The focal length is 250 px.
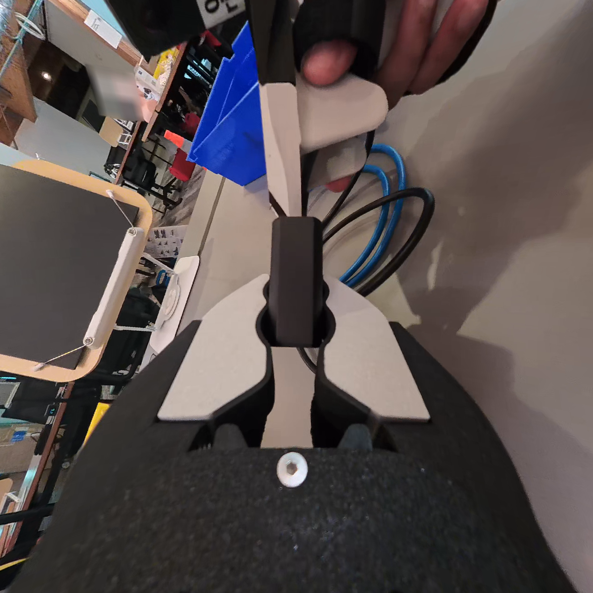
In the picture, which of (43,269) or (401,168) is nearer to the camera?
(401,168)

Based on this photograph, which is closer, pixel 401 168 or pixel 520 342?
pixel 520 342

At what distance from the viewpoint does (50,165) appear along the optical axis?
0.424 meters

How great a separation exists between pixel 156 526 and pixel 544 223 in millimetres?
203

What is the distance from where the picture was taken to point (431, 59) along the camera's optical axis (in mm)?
128

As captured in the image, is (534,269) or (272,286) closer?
(272,286)

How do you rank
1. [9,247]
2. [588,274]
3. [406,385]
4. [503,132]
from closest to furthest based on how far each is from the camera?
[406,385] → [588,274] → [503,132] → [9,247]

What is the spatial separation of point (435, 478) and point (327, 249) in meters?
0.227

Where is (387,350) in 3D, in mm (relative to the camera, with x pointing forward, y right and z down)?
(81, 30, 17)

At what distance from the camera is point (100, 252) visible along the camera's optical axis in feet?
1.371

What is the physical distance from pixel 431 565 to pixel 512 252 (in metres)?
0.163

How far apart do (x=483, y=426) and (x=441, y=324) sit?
0.112 meters

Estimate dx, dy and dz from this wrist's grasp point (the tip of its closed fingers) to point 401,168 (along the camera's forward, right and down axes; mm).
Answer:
(67, 90, -98)

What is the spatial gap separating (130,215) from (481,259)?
505 mm

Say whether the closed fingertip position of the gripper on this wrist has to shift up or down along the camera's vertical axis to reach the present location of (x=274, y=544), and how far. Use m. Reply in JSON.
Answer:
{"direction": "down", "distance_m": 0.050}

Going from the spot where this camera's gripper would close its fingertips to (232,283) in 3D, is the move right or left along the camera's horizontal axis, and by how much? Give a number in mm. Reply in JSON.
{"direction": "left", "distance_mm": 100}

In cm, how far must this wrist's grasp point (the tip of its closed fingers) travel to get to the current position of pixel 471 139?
17.1

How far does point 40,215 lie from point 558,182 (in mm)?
636

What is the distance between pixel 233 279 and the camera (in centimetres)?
39.4

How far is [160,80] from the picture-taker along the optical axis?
2318mm

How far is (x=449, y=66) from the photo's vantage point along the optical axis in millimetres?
132

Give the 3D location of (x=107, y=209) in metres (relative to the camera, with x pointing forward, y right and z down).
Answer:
(0.428, -0.325, -0.150)

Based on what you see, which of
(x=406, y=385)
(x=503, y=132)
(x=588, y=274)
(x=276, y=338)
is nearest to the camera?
(x=406, y=385)

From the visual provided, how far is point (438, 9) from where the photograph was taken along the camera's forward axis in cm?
11.9

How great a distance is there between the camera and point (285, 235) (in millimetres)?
97

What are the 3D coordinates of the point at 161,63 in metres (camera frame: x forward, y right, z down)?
(2.289, -1.240, -2.141)

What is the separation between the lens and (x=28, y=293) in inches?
15.55
